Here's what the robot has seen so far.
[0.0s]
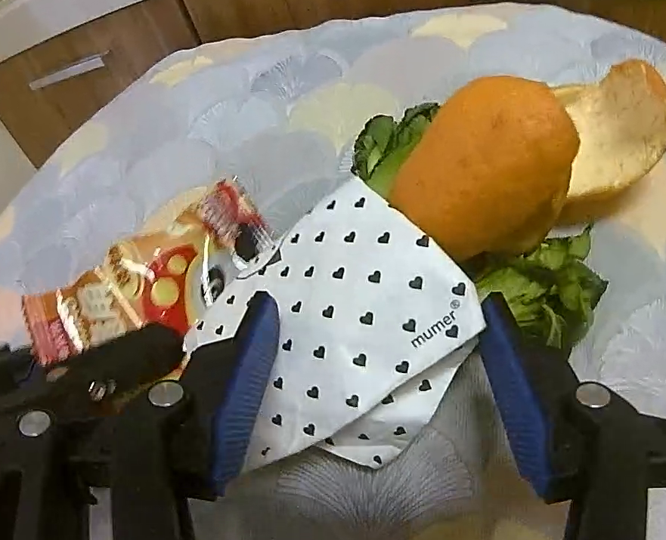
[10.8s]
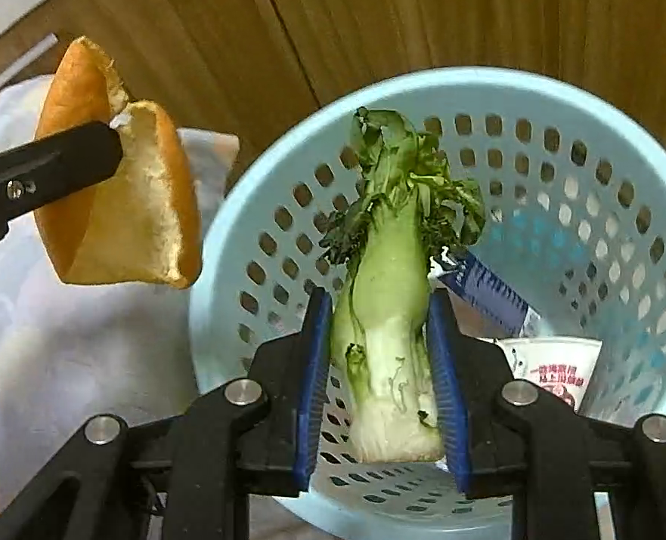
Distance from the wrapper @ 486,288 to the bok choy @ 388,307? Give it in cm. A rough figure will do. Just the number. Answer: 27
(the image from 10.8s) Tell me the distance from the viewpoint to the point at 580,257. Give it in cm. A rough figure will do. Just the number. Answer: 31
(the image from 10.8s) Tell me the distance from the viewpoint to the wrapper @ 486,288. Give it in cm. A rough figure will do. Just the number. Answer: 36
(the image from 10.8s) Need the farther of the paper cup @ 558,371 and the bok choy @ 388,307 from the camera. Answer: paper cup
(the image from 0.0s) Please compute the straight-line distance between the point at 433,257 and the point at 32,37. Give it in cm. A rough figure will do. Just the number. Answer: 48
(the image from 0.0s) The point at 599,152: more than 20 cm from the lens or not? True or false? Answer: False.
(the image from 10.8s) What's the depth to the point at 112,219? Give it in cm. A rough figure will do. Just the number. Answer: 14
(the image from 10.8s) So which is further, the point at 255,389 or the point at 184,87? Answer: point at 184,87
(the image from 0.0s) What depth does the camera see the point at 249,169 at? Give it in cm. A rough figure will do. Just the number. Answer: 22
